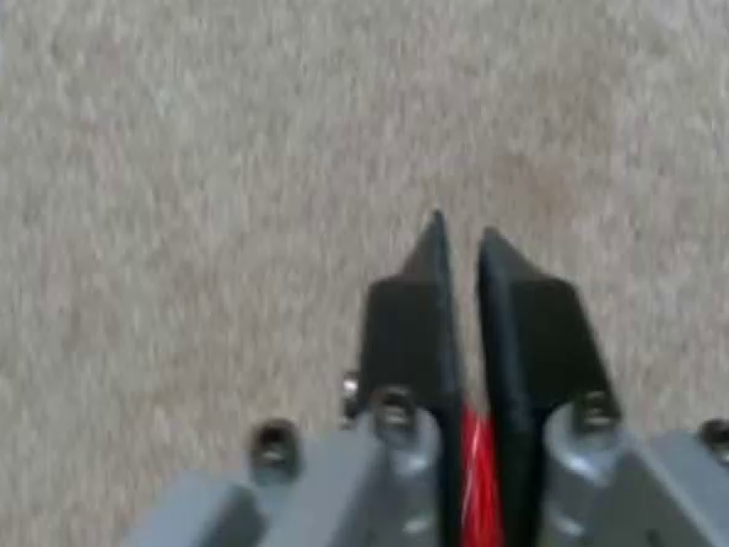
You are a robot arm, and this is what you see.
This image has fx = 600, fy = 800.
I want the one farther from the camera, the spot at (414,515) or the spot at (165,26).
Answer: spot at (165,26)
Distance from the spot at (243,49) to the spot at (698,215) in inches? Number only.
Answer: 6.3
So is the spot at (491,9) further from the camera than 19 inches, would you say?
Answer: No.
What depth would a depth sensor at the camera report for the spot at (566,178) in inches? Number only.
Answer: 7.7
